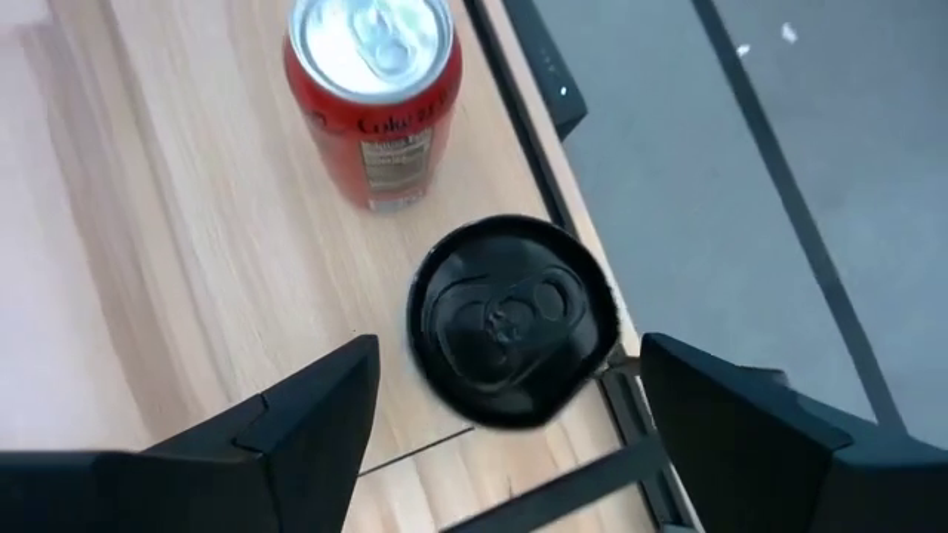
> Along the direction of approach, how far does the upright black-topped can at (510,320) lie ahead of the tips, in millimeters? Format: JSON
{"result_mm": 14}
